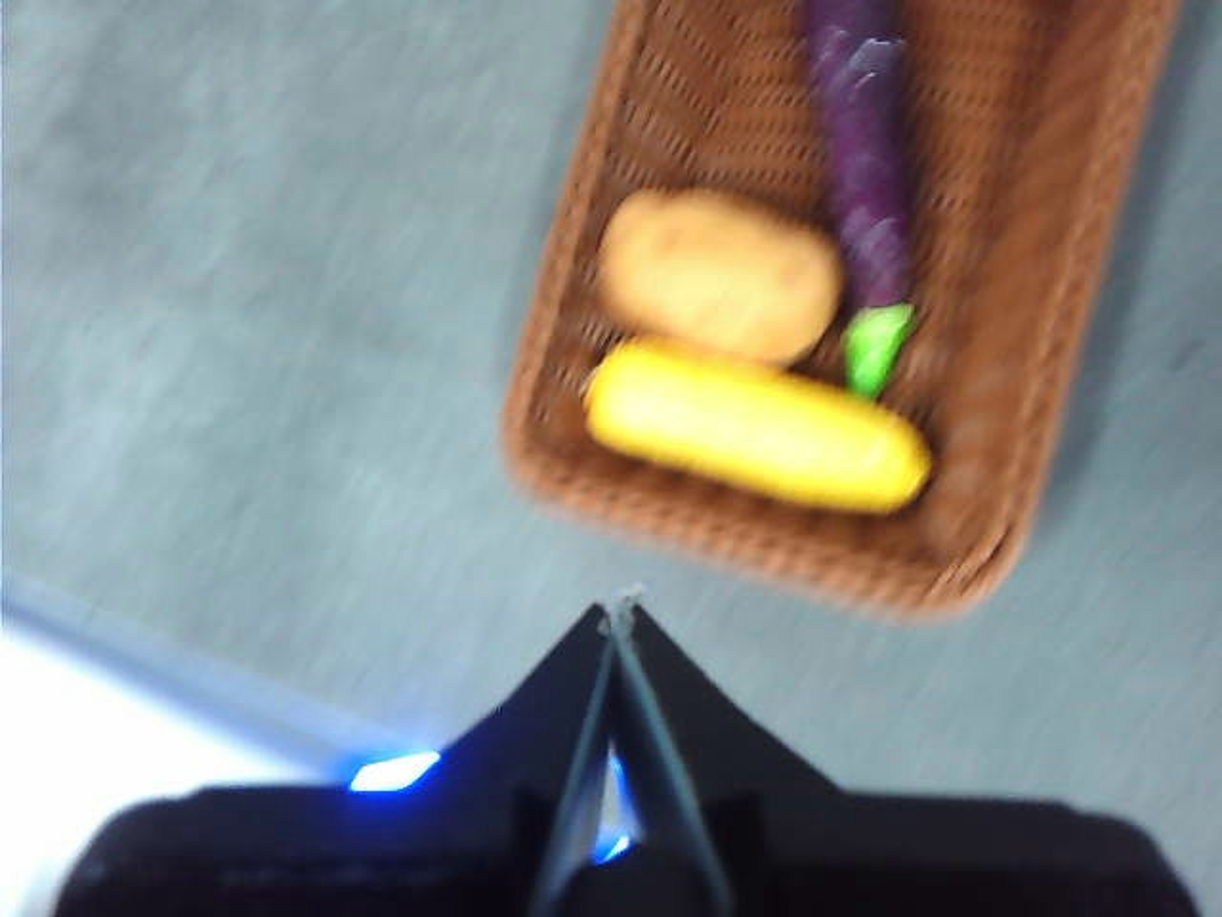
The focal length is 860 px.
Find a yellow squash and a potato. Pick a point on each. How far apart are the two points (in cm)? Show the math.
Yellow squash: at (778, 434), depth ≈ 32.5 cm
Potato: at (711, 272), depth ≈ 31.7 cm
Offset in the image plane ≈ 6.5 cm
Depth offset = 32.5 - 31.7 = 0.8 cm
Total distance = sqrt(offset in the image plane^2 + depth offset^2) = sqrt(6.5^2 + 0.8^2) = 6.5 cm
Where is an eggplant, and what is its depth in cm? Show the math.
Pixel: (854, 42)
Edges: (831, 199), (909, 192)
Span in the image = sqrt((909 - 831)^2 + (199 - 192)^2) = 78 px
Real span ≈ 2.9 cm
Depth = focal length * real span / span in the image = 860 * 2.9 / 78 = 32.0 cm
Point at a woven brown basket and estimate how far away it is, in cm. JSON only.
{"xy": [1028, 90], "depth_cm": 35.5}
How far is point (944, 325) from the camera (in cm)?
35.4
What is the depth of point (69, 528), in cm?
48.2
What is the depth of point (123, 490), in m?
0.474
